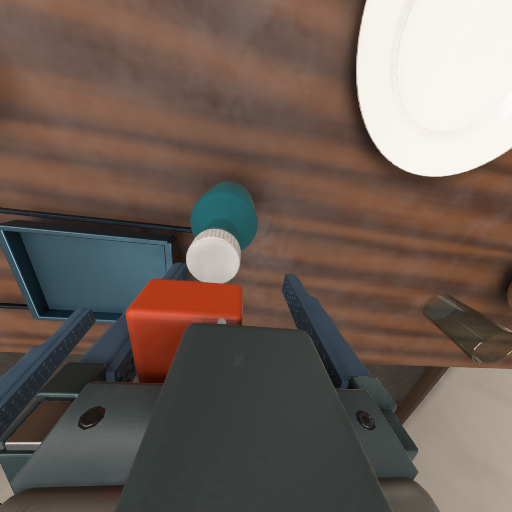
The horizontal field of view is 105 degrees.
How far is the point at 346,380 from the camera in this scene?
76 millimetres

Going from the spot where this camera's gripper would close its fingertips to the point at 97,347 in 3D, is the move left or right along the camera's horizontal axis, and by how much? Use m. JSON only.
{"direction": "left", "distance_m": 0.043}

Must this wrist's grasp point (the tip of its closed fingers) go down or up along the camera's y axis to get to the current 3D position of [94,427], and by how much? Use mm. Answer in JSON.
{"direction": "down", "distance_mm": 19}

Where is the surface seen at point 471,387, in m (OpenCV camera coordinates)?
(1.595, 0.973, 1.453)

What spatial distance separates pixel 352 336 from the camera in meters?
0.39

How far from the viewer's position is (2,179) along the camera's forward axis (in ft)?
0.78

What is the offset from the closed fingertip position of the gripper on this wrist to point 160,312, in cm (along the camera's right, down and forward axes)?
(-1.0, -0.3, -11.4)

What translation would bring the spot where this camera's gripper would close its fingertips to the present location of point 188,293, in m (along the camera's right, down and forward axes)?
(-0.005, -0.007, -0.105)

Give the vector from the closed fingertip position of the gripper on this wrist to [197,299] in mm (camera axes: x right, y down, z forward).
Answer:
(-2, -5, -107)

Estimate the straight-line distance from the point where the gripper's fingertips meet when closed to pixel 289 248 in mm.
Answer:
154

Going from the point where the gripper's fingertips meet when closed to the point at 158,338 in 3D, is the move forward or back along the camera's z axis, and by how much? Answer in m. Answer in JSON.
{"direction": "back", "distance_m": 0.111}

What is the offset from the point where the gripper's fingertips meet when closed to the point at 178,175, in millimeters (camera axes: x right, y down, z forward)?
(-82, -120, 82)

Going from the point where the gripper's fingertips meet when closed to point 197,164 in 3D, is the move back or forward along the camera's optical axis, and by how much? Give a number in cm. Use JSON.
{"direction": "forward", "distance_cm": 7.8}

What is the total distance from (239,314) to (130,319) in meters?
0.03

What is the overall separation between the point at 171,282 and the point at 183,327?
17mm

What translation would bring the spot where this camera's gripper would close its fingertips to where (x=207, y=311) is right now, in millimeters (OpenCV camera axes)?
(2, -3, -111)

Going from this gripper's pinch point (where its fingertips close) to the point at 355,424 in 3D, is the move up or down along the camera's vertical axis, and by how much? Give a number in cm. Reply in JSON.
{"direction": "down", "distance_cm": 2.6}

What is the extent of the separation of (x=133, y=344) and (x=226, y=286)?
0.03 metres

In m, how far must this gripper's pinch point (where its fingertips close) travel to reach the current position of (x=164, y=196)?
0.17

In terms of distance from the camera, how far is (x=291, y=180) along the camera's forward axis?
26.0cm
